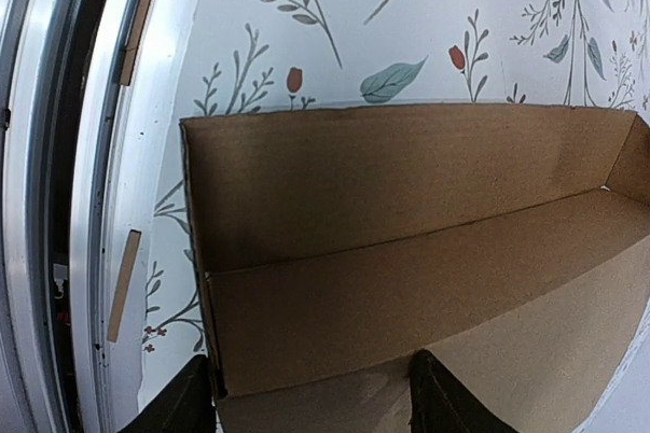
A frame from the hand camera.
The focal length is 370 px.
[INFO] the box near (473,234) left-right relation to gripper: Right
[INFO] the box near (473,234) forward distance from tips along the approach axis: 2.5 in
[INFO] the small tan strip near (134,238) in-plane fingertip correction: Left 2.8 in and up 0.4 in
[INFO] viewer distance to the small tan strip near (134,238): 5.4 in
